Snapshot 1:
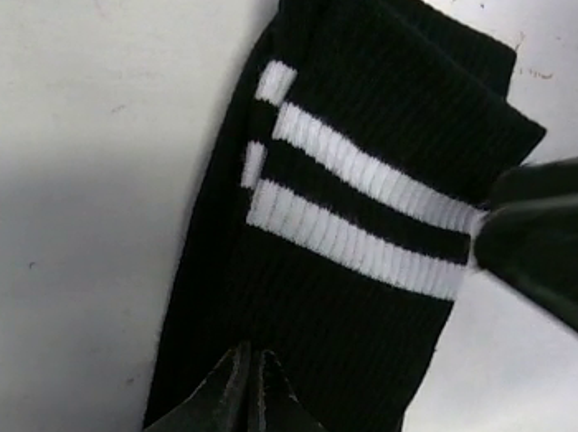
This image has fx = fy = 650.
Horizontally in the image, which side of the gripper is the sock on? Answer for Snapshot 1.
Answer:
right
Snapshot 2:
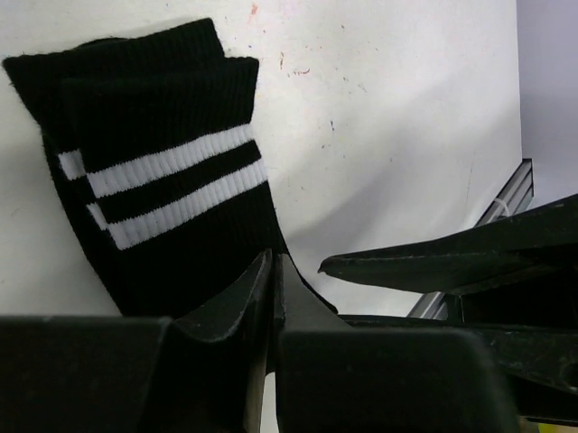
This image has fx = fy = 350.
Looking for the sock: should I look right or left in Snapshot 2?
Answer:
left
